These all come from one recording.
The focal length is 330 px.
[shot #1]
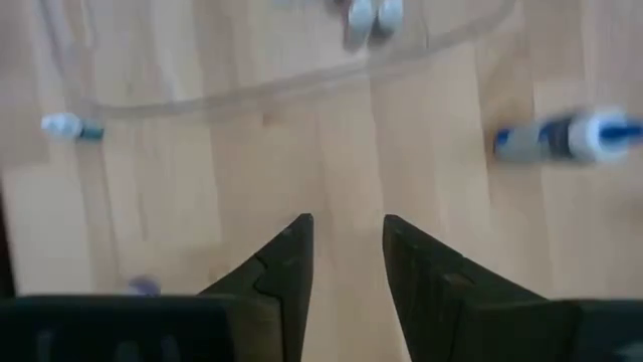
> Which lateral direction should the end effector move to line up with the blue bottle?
Right
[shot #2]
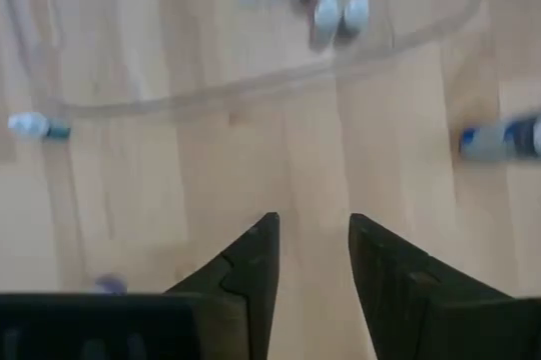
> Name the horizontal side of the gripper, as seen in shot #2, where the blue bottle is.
Right
